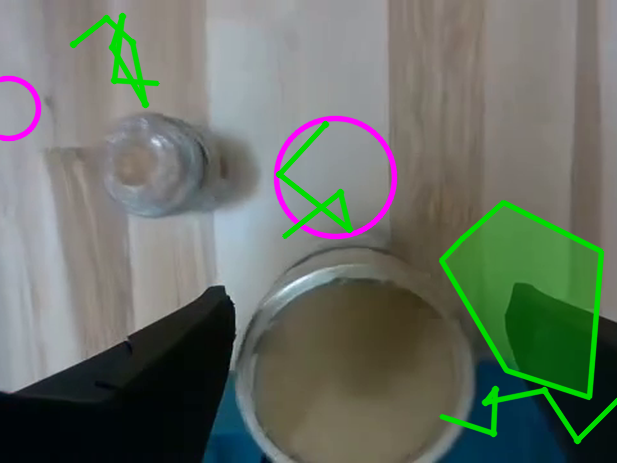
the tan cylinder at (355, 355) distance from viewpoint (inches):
4
